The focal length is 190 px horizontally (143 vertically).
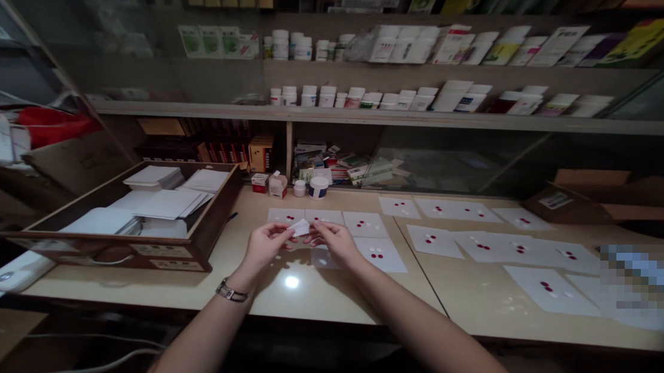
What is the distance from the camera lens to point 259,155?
609 millimetres

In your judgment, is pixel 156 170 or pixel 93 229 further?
pixel 156 170

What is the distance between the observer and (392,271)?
0.436 meters

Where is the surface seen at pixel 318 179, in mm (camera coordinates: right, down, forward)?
(-42, -28, 543)

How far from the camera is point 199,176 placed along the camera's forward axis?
0.470m

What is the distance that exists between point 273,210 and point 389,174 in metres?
0.410

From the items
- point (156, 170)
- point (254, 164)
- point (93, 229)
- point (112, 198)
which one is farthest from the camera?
point (254, 164)

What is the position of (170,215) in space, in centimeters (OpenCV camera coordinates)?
(-33.6, 8.3, 33.6)

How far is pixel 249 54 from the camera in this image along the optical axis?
383 millimetres

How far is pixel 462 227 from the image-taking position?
59.5cm

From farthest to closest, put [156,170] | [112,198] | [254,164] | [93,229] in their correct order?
1. [254,164]
2. [156,170]
3. [112,198]
4. [93,229]

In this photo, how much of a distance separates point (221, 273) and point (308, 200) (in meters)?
0.328

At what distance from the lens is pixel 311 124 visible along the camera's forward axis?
797mm

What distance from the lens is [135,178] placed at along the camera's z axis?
15.61 inches

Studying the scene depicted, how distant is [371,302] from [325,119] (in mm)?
476

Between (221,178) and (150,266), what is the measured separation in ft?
0.983

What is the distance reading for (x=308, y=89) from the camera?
422mm

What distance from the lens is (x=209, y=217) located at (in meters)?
0.339

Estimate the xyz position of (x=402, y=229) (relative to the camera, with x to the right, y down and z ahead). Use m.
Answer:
(0.172, 0.145, 0.541)

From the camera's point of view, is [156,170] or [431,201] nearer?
[156,170]

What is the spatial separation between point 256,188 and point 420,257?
474 mm

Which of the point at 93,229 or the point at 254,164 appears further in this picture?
the point at 254,164

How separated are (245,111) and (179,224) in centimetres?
36.7
